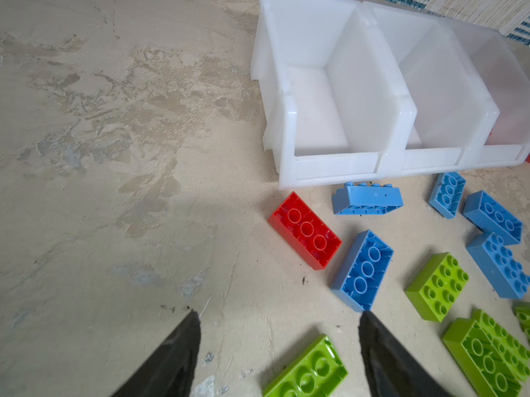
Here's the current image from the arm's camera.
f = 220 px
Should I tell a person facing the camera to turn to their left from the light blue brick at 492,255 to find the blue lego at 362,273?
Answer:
no
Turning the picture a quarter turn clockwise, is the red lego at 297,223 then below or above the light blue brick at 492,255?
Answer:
above
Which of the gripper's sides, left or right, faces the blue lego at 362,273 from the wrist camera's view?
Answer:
right
